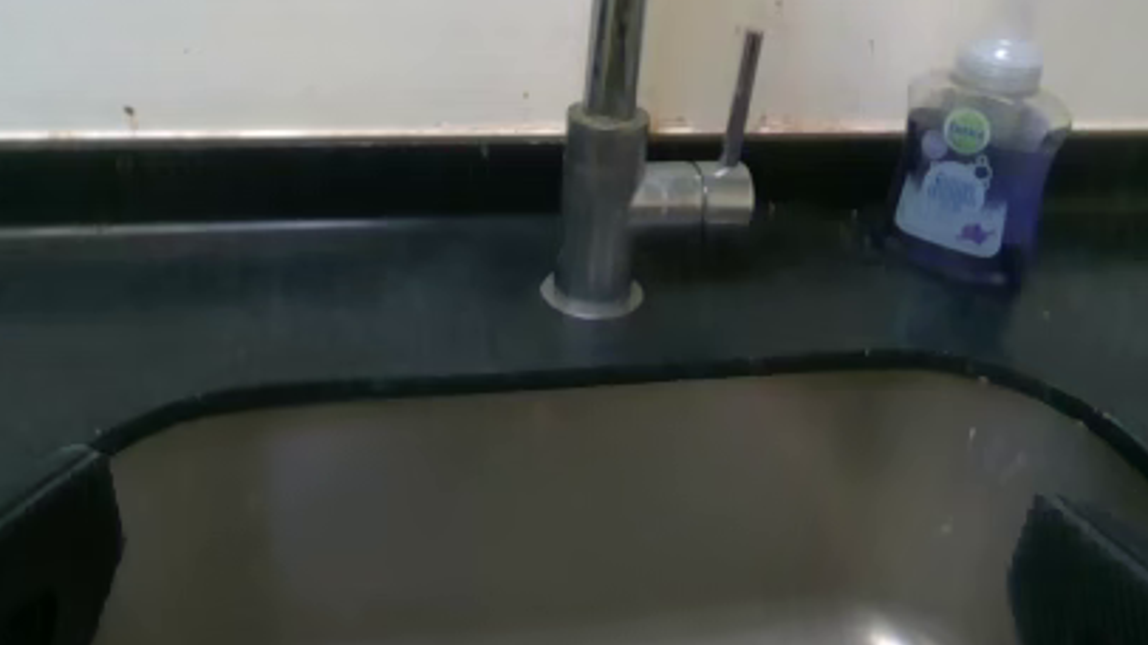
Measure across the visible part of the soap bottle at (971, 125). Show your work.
Real span ≈ 7.5 cm
Endpoints: (910, 108), (1056, 150)
Span in pixels = √((1056 - 910)² + (150 - 108)²) = 152 px
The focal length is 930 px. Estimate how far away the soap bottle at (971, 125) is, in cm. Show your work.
Depth = focal length · real span / span in pixels = 930 · 7.5 / 152 = 45.9 cm
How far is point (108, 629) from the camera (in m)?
0.336
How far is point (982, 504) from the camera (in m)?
0.418
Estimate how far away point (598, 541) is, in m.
0.415
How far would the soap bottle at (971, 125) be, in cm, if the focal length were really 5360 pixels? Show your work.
Depth = focal length · real span / span in pixels = 5360 · 7.5 / 152 = 264.5 cm
